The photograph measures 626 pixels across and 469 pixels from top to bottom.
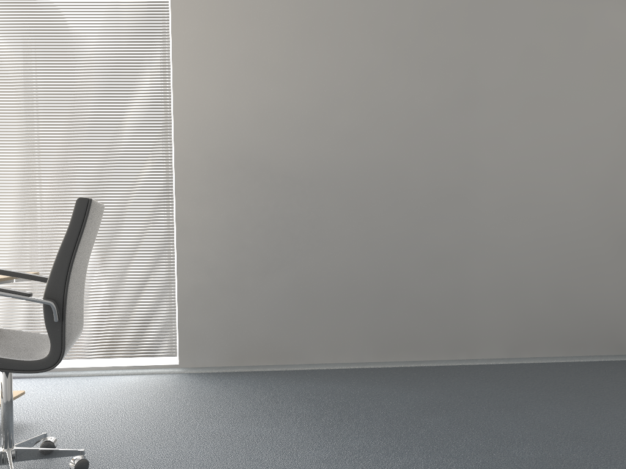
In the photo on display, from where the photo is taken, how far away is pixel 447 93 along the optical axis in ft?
11.8

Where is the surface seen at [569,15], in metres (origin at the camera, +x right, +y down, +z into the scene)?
(1.71, -1.46, 3.61)

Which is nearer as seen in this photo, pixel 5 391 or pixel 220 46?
pixel 5 391

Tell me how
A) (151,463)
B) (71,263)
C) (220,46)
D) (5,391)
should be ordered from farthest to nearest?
(220,46) > (151,463) > (5,391) > (71,263)

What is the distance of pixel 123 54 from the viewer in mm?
3569

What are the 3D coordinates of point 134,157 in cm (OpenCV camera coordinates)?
(-118, -51, 358)

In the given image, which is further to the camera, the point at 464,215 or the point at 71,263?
the point at 464,215

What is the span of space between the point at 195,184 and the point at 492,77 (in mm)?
2079

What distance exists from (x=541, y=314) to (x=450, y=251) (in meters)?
0.75

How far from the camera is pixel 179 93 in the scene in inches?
138

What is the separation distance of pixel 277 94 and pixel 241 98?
0.79 ft

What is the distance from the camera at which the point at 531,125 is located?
11.8 ft

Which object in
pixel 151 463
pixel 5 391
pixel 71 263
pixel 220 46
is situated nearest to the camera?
pixel 71 263

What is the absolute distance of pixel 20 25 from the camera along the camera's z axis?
11.7 feet

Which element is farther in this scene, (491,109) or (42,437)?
(491,109)

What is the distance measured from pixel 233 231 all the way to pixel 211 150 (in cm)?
55

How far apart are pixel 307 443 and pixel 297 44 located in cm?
247

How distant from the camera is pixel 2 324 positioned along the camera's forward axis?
11.7ft

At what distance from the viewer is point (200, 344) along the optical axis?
11.6 feet

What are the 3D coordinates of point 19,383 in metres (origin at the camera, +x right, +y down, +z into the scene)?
(-1.81, 0.92, 3.34)

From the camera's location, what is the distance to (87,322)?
11.7 feet

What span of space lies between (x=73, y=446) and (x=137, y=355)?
4.14 ft

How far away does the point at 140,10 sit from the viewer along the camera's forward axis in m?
3.57
